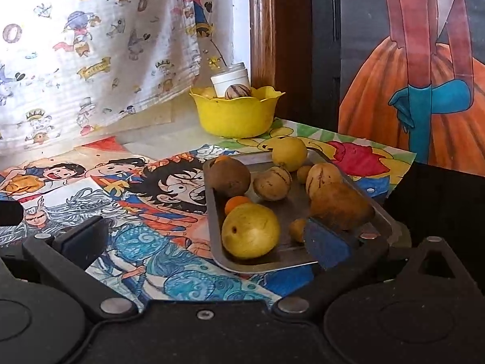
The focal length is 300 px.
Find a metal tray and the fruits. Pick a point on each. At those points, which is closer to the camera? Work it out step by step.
Metal tray: pixel (380, 219), depth: about 29.6 cm
Fruits: pixel (251, 231), depth: about 25.7 cm
Comparison: 25.7 < 29.6
Answer: fruits
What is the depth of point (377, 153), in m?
0.553
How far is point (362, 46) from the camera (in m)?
0.771
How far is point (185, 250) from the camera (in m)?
0.299
